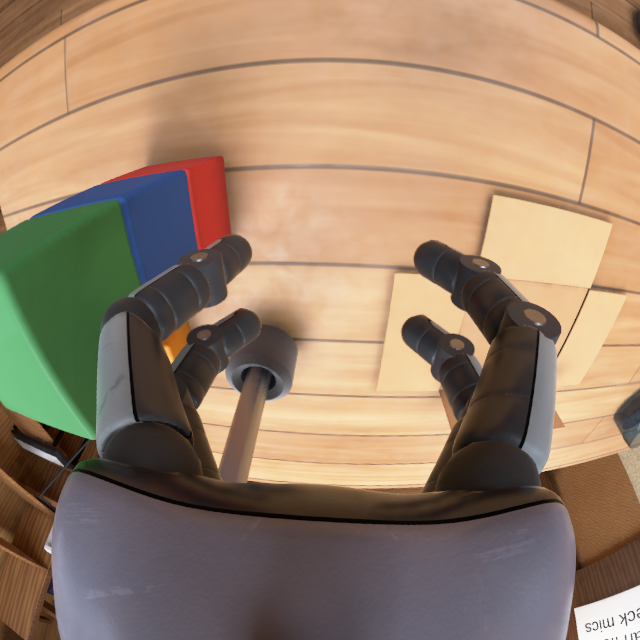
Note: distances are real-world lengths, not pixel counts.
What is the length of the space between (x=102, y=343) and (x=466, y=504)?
0.266 ft

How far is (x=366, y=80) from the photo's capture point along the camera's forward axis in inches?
8.35

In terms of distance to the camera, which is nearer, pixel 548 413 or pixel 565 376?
pixel 548 413

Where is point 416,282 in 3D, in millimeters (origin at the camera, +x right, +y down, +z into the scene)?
(100, -39, 315)

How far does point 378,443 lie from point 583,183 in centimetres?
48.5

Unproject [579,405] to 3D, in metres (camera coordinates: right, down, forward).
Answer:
(0.492, 0.162, 0.439)

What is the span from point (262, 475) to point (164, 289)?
0.622 metres

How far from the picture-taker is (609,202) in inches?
9.36

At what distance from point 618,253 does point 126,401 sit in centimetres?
48.6

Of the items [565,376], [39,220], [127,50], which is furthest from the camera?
[565,376]

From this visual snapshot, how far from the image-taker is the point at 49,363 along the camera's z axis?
8.8 cm

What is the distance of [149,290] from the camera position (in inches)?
3.28

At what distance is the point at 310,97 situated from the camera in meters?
0.224

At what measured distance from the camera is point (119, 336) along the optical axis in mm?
64

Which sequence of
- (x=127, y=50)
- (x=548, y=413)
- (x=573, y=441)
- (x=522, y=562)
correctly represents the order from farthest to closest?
(x=573, y=441) → (x=127, y=50) → (x=548, y=413) → (x=522, y=562)

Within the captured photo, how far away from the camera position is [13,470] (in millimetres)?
1317

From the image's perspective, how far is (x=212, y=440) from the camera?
535mm

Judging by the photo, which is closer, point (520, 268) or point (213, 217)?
point (213, 217)

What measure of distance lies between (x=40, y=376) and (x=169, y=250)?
0.116 meters

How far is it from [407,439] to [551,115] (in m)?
0.502

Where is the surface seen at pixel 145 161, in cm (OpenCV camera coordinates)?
(-17.7, -16.1, 25.8)

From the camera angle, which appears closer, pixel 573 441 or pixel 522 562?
pixel 522 562

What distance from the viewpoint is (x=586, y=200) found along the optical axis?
244 mm
